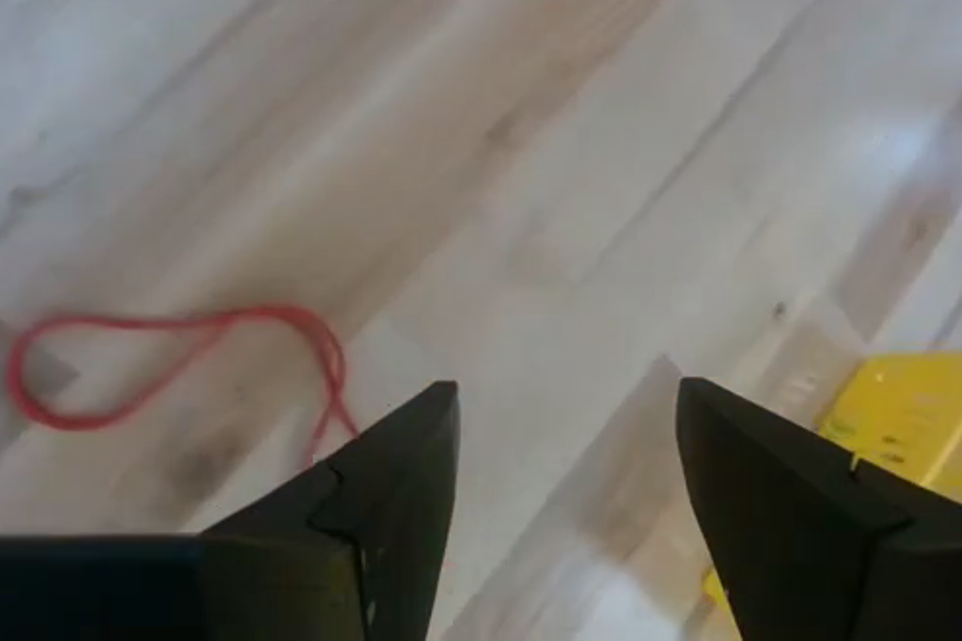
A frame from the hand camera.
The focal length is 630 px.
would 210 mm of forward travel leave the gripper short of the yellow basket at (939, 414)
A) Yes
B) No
B
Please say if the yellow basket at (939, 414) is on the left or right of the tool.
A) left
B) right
B
